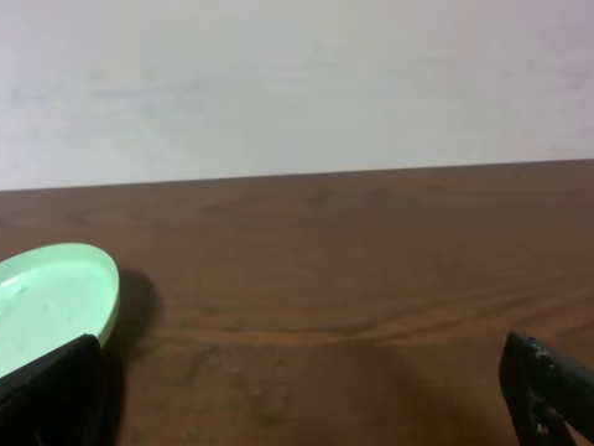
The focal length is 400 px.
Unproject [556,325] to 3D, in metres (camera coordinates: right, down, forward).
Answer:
(0.210, 0.083, 0.324)

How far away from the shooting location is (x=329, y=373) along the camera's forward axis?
29.8 cm

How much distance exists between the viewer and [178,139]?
0.596 meters

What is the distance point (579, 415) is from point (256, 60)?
1.795 ft

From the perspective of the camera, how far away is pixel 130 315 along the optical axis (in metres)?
0.369

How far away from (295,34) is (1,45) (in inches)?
15.65

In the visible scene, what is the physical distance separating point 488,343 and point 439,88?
0.379 meters

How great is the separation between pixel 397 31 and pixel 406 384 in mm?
442

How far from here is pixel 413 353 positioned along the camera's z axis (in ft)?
1.012

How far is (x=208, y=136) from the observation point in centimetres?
59.5

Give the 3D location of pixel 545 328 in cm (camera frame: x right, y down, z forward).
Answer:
(19.9, 8.5, 32.1)

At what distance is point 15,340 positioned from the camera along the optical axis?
31.9 centimetres

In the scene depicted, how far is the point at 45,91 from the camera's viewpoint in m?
0.563

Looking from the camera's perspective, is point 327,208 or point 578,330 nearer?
point 578,330

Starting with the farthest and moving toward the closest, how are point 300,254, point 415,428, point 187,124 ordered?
point 187,124 > point 300,254 > point 415,428

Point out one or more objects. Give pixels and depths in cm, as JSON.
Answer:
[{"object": "mint plate", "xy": [15, 315], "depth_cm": 34.3}]

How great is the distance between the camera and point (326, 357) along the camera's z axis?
12.28 inches

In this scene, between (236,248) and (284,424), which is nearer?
(284,424)
